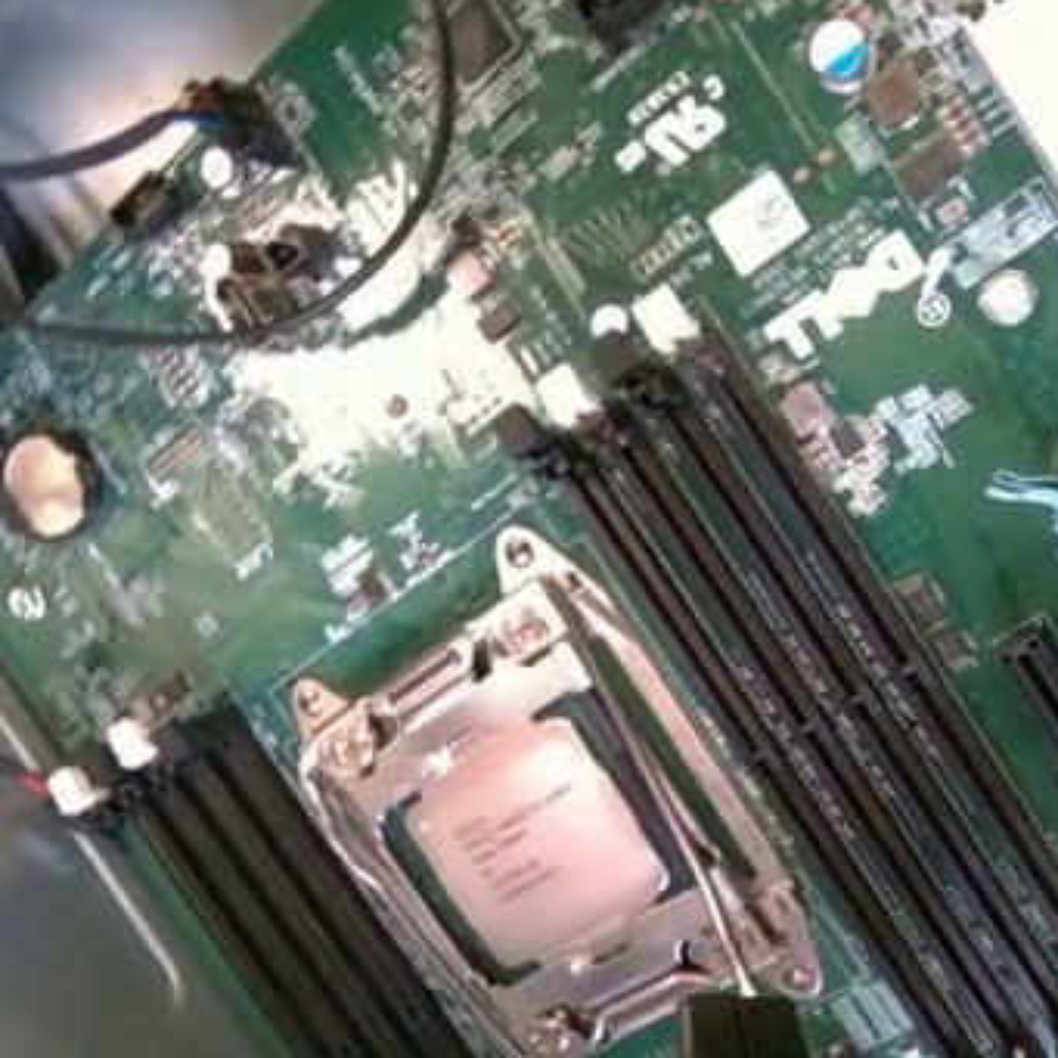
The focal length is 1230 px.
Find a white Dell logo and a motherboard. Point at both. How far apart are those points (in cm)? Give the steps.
White Dell logo: at (888, 265), depth ~ 19.6 cm
Motherboard: at (944, 522), depth ~ 20.4 cm
Offset in the image plane ~ 4.2 cm
Depth offset = 20.4 - 19.6 = 0.8 cm
Straight-line distance = sqrt(offset in the image plane**2 + depth offset**2) = sqrt(4.2**2 + 0.8**2) = 4.3 cm
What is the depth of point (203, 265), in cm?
23.0
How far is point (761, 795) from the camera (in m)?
0.225
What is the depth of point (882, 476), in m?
0.205
